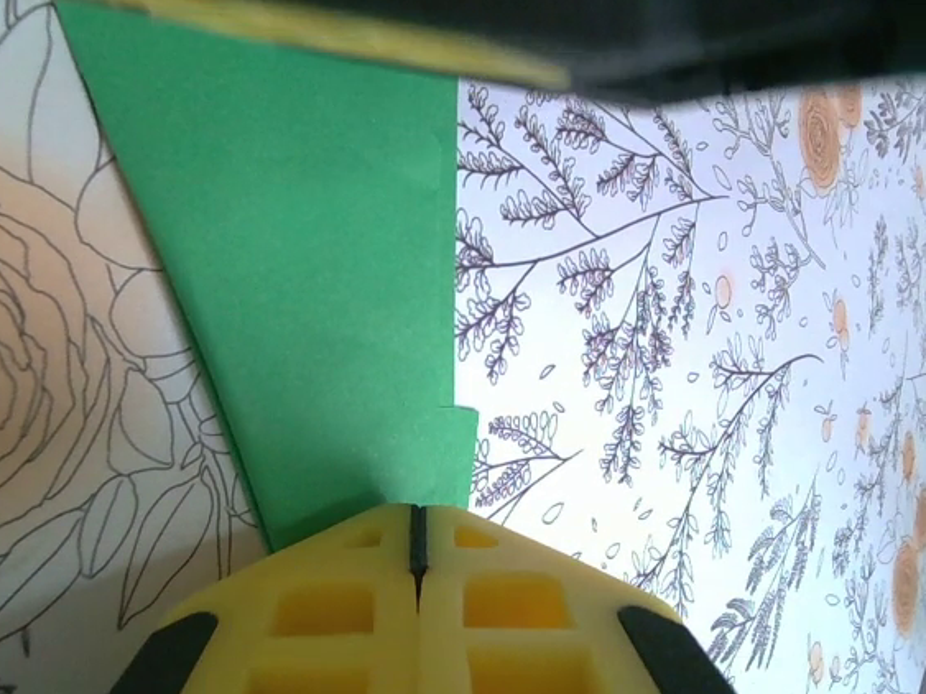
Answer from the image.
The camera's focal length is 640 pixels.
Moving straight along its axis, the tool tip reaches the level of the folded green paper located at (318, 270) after 0.5 inches.
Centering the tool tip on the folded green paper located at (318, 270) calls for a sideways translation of 0.5 inches left.
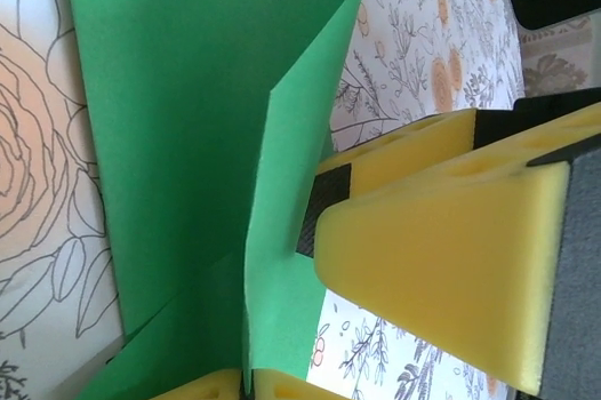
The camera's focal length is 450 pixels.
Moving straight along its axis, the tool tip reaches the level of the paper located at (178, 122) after 0.9 inches.
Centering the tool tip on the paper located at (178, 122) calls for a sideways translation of 0.6 inches left.
